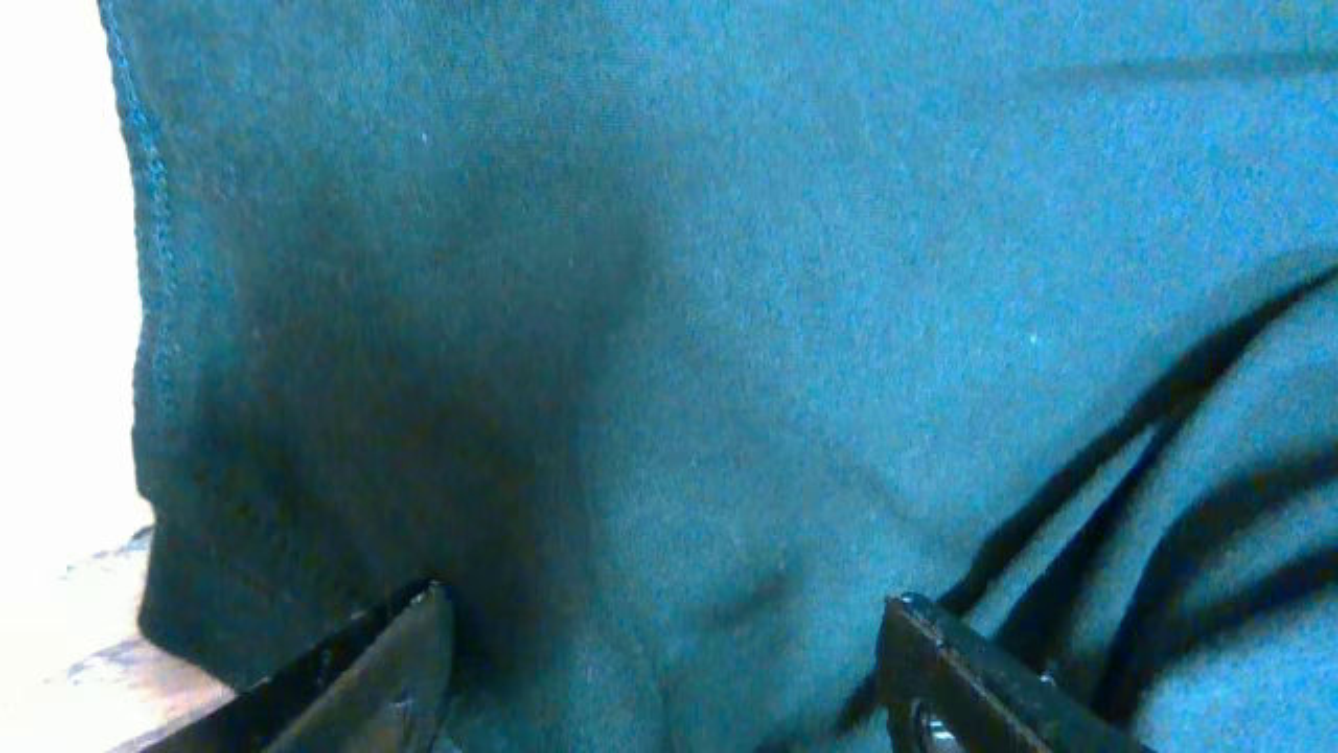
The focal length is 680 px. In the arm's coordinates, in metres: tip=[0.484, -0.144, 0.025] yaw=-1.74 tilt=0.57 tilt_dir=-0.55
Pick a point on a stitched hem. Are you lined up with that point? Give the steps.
Stitched hem: pixel (149, 270)
Where the gripper would land: (640, 589)
Gap right in the image ~ -0.074 m
Gap up in the image ~ 0.049 m
Image right, in the arm's axes = (cos(yaw), sin(yaw)) = (cos(-1.74), sin(-1.74)) = (-0.168, -0.986)
Image up, in the arm's axes = (-sin(yaw), cos(yaw)) = (0.986, -0.168)
Move = gap right * image right + gap up * image up = -0.074 * (-0.168, -0.986) + 0.049 * (0.986, -0.168) = (0.061, 0.065) m
Goal = tip + move = (0.484, -0.144) + (0.061, 0.065) = (0.545, -0.079) m
Distance to move = sqrt(0.061**2 + 0.065**2) = 0.089 m
Lined up (within 0.02 m)? 0.089 >= 0.02, so no
